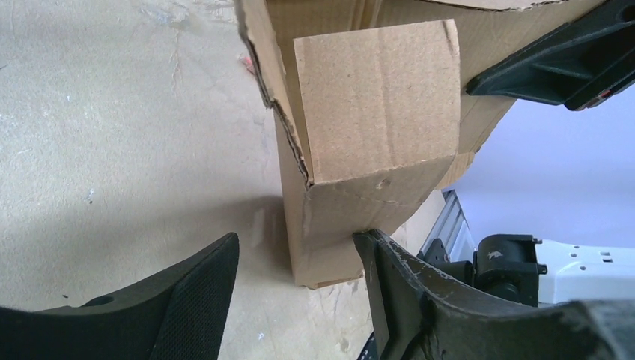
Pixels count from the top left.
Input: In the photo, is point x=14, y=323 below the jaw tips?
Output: yes
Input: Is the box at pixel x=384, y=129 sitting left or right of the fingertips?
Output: right
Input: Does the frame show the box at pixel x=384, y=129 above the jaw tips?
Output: yes
